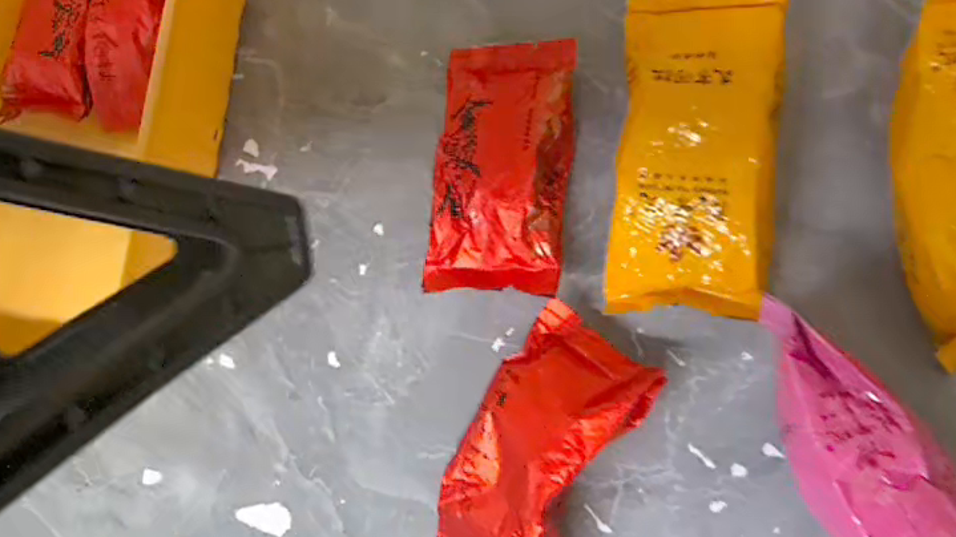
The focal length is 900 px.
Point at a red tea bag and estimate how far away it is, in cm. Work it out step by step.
Position in the image: (508, 122)
Opposite edges: (491, 288), (515, 45)
Span in pixels = sqrt((515 - 491)**2 + (288 - 45)**2) = 244 px
Physical span ~ 9.5 cm
Depth = focal length * physical span / span in pixels = 900 * 9.5 / 244 = 35.0 cm
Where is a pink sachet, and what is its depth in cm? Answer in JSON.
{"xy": [880, 483], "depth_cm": 24.7}
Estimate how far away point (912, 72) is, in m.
0.272
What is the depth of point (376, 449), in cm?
36.3
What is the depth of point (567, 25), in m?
0.375
